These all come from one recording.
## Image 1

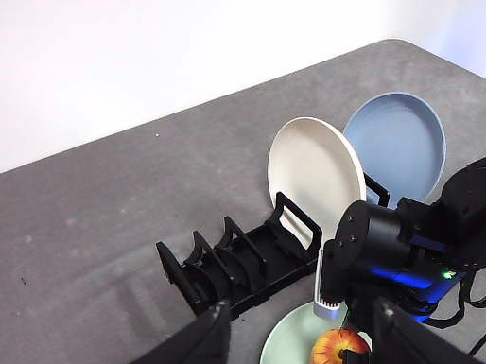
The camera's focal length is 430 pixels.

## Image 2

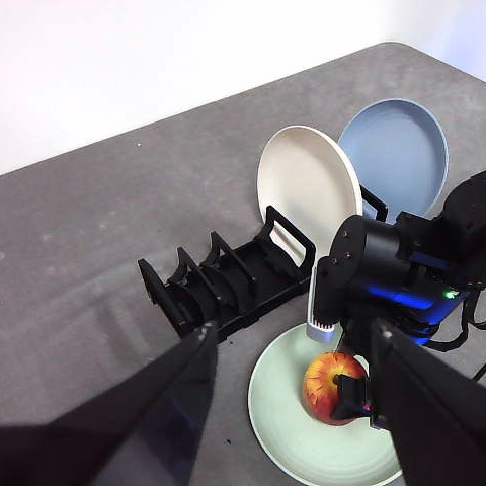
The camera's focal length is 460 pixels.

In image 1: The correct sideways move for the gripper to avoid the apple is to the left.
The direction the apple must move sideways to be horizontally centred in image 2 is left.
